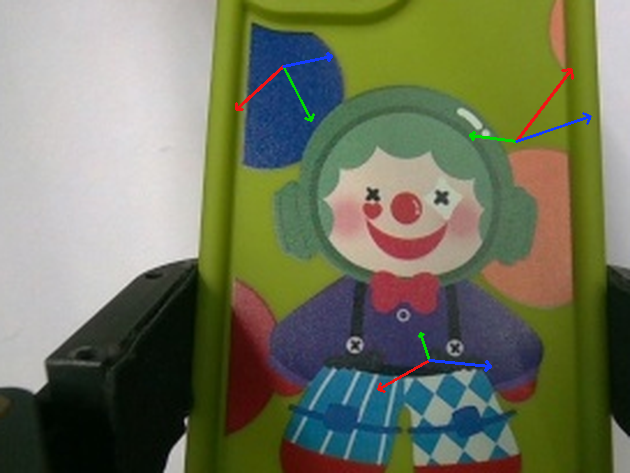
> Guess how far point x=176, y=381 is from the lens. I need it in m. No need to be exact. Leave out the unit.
0.07
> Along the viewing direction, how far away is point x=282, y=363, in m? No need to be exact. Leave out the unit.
0.08
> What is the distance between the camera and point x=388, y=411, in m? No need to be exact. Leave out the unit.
0.08
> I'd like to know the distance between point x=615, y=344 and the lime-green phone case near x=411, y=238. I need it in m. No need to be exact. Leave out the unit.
0.04
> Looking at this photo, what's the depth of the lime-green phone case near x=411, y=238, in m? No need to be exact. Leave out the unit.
0.08
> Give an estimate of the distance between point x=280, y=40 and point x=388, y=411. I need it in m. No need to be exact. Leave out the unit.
0.06
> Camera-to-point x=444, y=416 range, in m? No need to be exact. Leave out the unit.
0.07
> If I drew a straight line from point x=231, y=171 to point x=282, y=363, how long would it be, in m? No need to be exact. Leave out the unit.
0.03
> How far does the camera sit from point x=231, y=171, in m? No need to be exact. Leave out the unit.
0.08
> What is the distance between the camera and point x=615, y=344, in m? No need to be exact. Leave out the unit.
0.07
